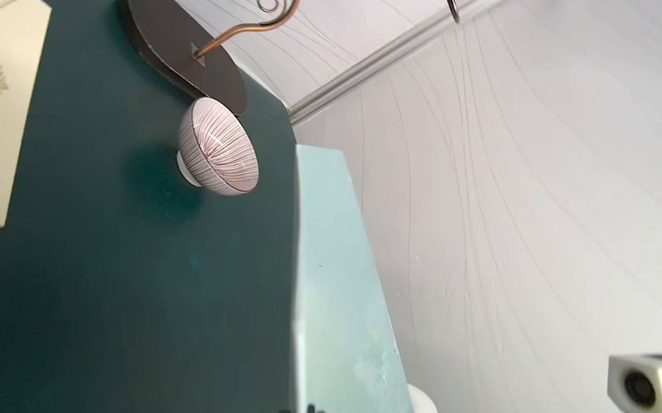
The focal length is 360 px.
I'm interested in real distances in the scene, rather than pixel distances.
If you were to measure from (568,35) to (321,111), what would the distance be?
0.469 meters

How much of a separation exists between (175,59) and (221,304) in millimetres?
296

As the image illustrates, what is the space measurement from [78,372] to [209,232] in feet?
0.658

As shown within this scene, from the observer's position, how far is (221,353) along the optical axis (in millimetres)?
351

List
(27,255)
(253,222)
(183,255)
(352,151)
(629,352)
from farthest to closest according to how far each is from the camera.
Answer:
(352,151), (629,352), (253,222), (183,255), (27,255)

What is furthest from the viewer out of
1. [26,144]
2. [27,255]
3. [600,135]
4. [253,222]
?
[600,135]

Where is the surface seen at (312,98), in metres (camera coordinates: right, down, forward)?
(-0.045, -0.226, 0.827)

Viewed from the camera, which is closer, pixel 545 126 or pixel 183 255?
pixel 183 255

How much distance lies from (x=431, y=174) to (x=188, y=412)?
22.32 inches

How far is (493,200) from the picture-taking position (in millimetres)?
658

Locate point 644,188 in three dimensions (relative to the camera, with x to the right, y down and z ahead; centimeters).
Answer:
(46.5, -2.2, 57.8)

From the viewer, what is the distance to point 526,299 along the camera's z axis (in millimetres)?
608

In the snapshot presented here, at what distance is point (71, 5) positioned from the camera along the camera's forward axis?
0.357 metres

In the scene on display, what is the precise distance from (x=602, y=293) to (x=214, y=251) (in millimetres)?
572

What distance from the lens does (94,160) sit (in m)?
0.307

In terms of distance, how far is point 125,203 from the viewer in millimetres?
319

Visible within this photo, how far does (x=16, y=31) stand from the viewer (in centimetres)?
28.9

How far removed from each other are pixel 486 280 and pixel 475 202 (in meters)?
0.129

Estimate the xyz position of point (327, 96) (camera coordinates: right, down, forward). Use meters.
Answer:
(-0.011, -0.226, 0.819)

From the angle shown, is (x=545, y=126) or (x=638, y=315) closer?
(x=638, y=315)

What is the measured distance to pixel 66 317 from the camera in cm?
23.4

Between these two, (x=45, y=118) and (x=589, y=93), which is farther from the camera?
(x=589, y=93)

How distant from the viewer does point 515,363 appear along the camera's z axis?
23.41 inches
